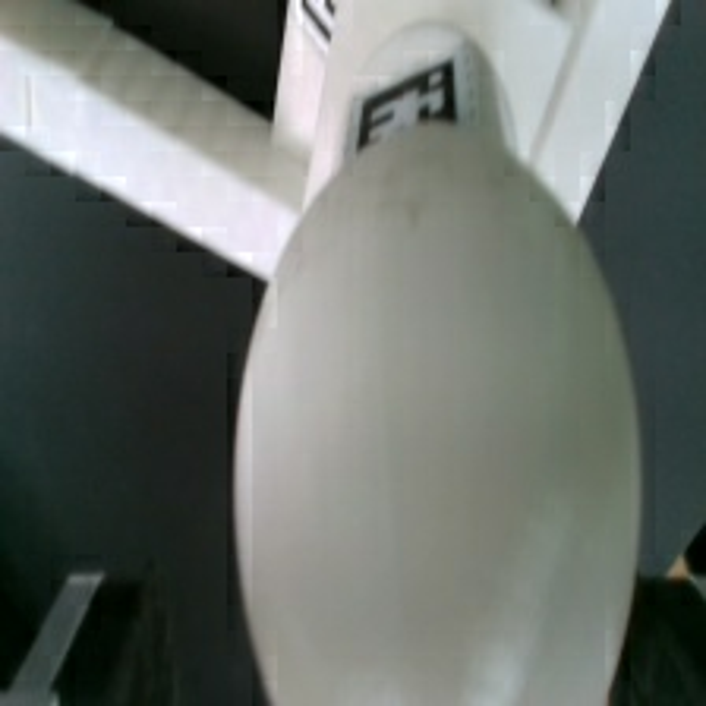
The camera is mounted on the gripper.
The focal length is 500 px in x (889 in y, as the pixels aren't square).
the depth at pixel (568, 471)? 5.8cm
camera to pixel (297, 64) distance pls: 18.2cm
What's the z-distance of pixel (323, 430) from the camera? 6.1cm
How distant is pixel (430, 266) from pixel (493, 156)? 1.6cm
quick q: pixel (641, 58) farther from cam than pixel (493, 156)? yes
